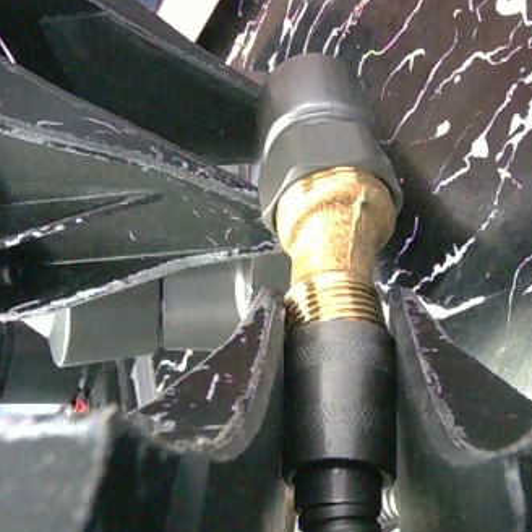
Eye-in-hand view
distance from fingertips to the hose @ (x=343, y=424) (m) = 0.046
